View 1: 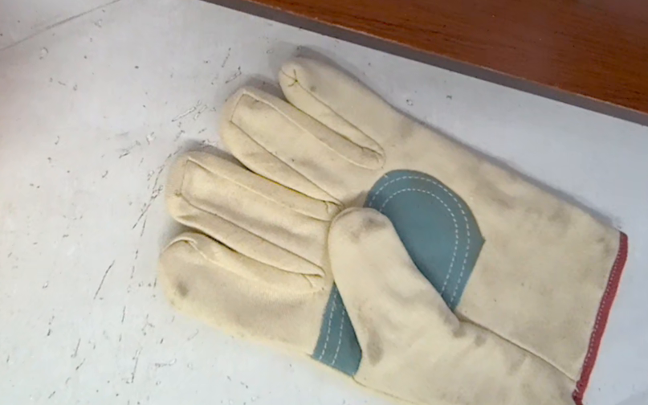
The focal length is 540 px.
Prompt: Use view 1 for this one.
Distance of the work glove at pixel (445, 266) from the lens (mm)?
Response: About 312 mm.

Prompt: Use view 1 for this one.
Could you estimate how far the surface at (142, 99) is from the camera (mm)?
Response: The surface at (142, 99) sits about 280 mm away.

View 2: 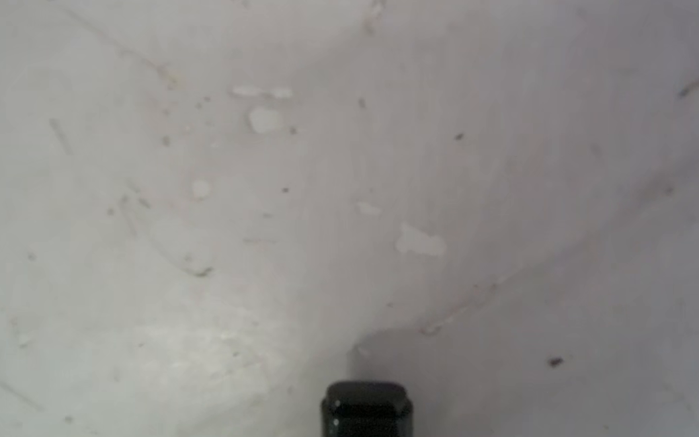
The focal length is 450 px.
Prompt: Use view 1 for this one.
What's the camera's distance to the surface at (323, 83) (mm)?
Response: Somewhere near 294 mm.

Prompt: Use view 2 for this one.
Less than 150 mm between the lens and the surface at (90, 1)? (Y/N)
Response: Y.

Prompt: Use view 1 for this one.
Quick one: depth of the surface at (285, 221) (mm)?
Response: Looks like 289 mm.

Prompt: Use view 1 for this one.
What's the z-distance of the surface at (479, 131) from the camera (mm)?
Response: About 336 mm from the camera.

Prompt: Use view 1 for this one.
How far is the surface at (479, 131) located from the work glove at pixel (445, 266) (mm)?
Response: Close to 80 mm.

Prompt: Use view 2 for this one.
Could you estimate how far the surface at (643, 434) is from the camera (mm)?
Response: About 89 mm.

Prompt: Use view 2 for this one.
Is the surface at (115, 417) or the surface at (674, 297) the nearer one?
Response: Closer: the surface at (674, 297)

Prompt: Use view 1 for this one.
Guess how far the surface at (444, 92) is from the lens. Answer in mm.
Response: 332 mm or so.

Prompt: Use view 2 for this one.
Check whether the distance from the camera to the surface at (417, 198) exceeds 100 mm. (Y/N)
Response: N.

